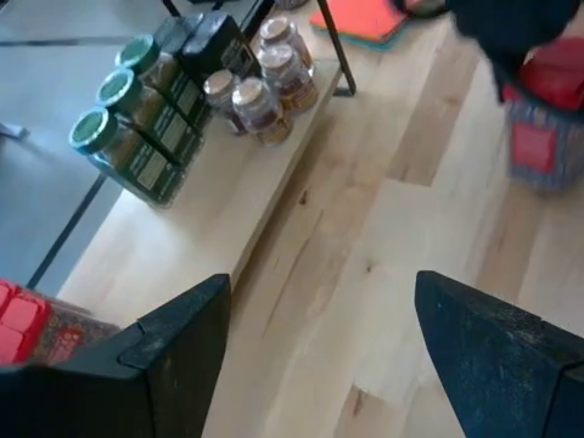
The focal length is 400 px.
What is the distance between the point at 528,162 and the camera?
29.6cm

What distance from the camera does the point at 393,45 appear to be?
1.494ft

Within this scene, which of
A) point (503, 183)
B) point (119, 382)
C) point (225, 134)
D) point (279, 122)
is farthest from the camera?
point (225, 134)

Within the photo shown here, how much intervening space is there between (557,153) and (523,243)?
7.0 centimetres

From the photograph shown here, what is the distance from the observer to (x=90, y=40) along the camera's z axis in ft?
9.399

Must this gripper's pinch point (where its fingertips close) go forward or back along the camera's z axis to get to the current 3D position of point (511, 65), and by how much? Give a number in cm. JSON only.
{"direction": "forward", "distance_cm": 14.6}

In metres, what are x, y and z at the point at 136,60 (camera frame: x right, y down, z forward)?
(-0.145, -0.148, 0.363)

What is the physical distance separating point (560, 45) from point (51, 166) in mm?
2578

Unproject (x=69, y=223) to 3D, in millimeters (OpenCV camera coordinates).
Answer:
(-1111, 21, 1931)

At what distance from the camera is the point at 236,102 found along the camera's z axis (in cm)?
35.1

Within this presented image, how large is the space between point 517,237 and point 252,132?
0.243 metres

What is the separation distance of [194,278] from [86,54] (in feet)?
10.008

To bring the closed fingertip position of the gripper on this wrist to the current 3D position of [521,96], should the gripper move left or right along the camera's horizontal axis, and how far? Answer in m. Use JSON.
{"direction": "right", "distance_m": 0.142}

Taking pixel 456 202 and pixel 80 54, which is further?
pixel 80 54

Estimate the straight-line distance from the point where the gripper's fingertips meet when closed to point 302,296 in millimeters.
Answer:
247

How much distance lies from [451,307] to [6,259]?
8.102 feet

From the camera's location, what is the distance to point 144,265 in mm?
383

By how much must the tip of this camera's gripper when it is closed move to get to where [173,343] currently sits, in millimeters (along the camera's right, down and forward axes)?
(-28, 1, -43)

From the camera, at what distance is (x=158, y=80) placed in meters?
0.378

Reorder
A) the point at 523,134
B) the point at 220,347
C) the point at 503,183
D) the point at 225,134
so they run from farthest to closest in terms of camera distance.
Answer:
the point at 225,134 → the point at 503,183 → the point at 523,134 → the point at 220,347

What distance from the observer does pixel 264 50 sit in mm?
382

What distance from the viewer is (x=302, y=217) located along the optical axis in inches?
15.44

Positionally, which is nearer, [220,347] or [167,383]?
[167,383]

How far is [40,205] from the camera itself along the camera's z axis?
2.126m

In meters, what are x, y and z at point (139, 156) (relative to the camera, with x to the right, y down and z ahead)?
(-0.143, -0.059, 0.365)

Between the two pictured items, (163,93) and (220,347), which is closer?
(220,347)

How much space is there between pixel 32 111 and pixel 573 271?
10.808 ft
